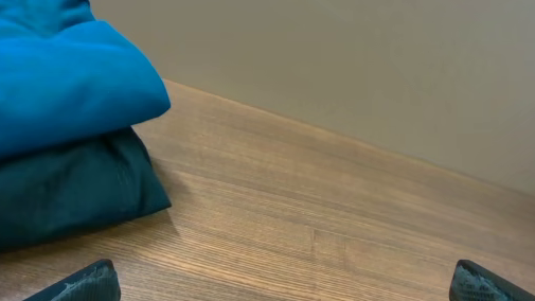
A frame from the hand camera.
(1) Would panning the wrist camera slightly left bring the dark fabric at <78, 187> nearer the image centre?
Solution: Yes.
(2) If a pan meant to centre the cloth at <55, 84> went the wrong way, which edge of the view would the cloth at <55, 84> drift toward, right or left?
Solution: Left.
